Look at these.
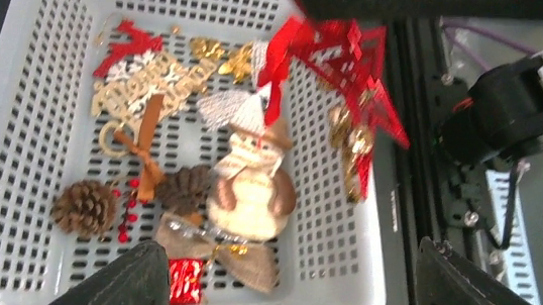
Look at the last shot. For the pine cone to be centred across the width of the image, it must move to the right.
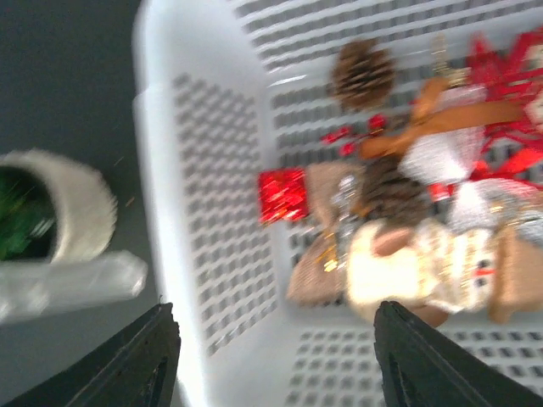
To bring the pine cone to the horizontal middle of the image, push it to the left.
